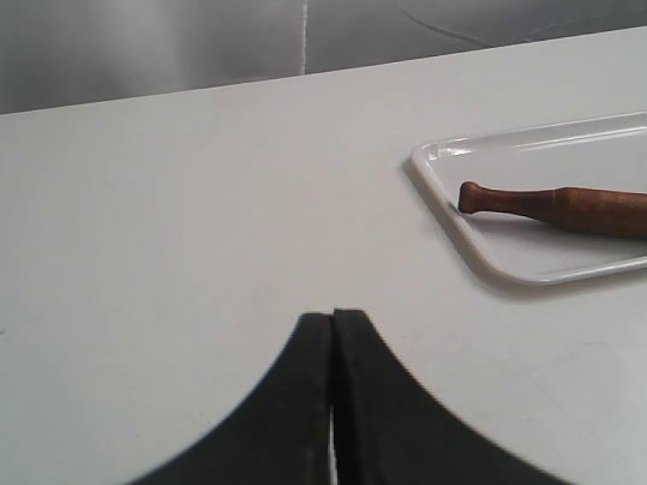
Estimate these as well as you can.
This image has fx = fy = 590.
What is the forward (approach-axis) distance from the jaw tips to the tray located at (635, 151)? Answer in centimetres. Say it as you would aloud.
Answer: Thirty-seven centimetres.
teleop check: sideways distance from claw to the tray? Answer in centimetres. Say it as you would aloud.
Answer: Right by twenty-five centimetres.
